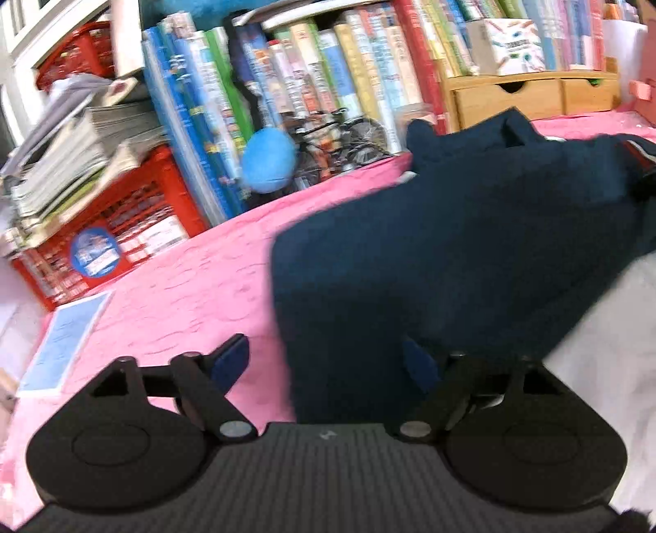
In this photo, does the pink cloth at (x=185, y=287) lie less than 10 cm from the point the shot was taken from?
no
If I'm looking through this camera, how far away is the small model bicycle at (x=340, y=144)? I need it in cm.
38.5 cm
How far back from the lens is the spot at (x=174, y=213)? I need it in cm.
34.0 cm
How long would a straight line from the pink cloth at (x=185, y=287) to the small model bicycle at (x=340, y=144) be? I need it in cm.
26.3 cm
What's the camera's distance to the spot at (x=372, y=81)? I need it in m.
0.359 m
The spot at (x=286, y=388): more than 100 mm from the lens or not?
yes
